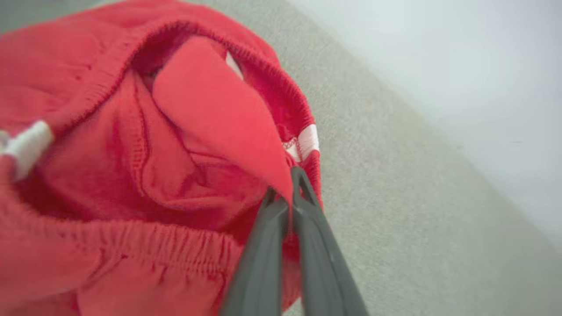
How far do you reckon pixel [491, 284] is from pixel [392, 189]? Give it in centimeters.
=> ~18.6 cm.
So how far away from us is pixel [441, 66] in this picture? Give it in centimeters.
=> ~33.6 cm.
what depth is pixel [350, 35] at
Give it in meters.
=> ~0.351 m.
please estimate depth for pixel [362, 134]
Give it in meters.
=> ~0.228 m.
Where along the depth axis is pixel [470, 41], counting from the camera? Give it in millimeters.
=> ~294 mm.
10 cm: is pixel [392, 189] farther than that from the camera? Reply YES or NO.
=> YES.
